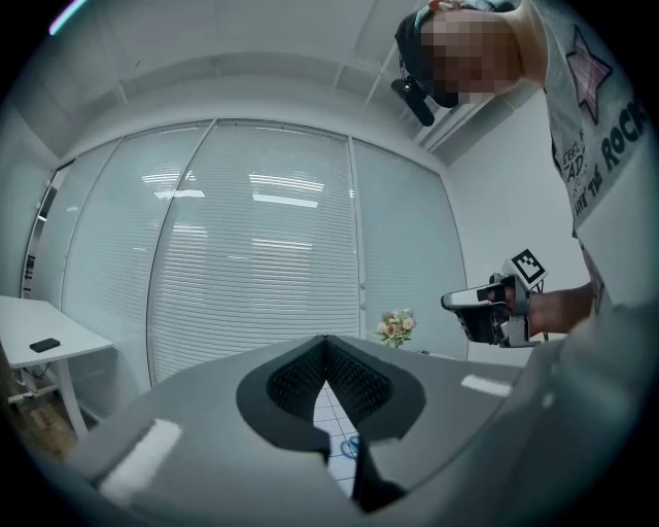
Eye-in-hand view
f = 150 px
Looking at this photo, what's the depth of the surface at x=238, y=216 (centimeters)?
I'd estimate 72.1 centimeters.
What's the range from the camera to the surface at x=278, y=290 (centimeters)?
The depth is 70.3 centimeters.
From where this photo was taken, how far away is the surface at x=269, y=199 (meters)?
Close to 0.791 meters.
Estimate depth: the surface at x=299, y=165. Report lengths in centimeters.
Its depth is about 90.1 centimeters.
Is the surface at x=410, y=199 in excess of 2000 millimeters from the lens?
No
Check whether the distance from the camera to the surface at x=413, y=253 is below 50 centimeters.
No
